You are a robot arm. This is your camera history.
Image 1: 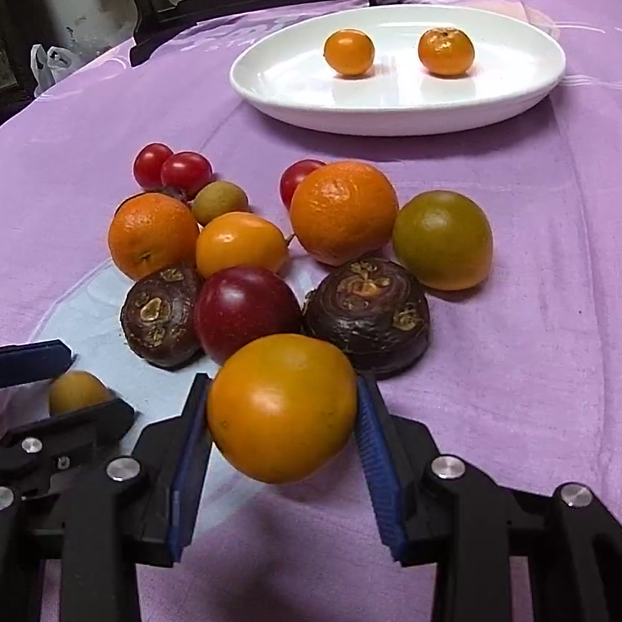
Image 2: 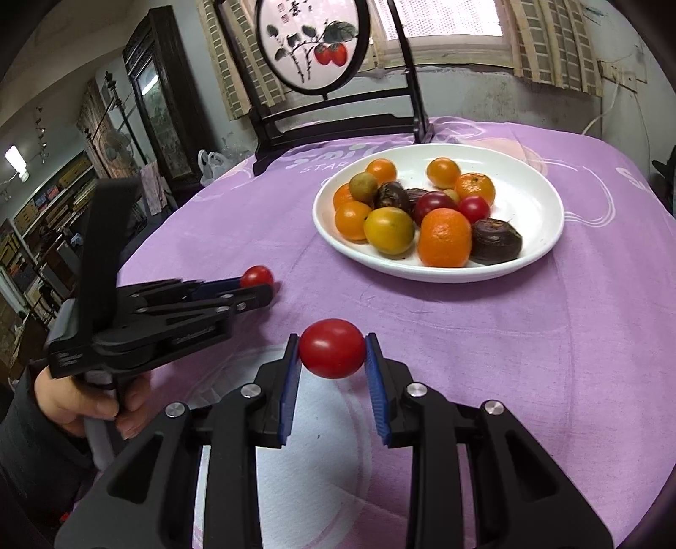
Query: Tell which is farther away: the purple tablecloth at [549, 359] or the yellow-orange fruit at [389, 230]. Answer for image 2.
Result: the yellow-orange fruit
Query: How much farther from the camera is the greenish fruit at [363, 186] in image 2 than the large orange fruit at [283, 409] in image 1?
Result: 120 millimetres
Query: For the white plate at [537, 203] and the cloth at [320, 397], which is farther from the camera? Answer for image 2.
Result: the white plate
